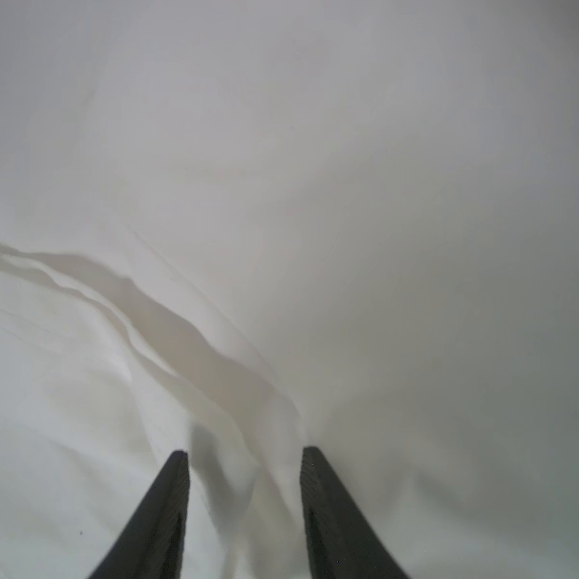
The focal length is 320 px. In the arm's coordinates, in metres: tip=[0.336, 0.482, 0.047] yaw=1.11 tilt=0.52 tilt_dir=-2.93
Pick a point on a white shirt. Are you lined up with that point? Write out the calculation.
White shirt: at (435, 200)
Going straight down, the gripper lands at: (269, 425)
Gap right in the picture ≈ 0.050 m
Gap up in the picture ≈ 0.074 m
Picture right, in the arm's axes = (cos(yaw), sin(yaw)) = (cos(1.11), sin(1.11)) = (0.445, 0.896)
Picture up, in the arm's axes = (-sin(yaw), cos(yaw)) = (-0.896, 0.445)
Move = gap right × picture right + gap up × picture up = 0.050 × (0.445, 0.896) + 0.074 × (-0.896, 0.445) = (-0.044, 0.078) m
New position = tip + move = (0.336, 0.482) + (-0.044, 0.078) = (0.292, 0.560) m
Distance to move = √((-0.044)² + 0.078²) = 0.090 m
Lined up (within 0.02 m)? 0.090 ≥ 0.02, so no
